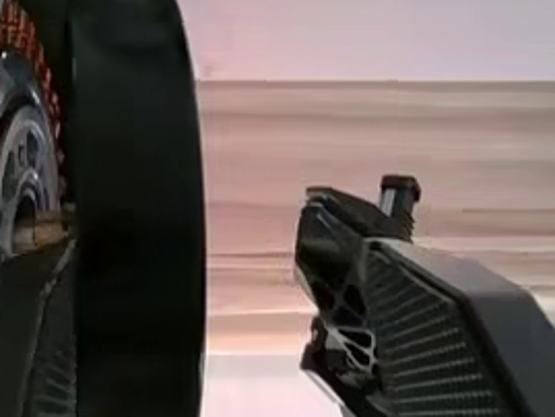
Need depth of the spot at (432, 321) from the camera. 0.085 m
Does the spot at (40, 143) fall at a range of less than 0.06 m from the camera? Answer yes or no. no
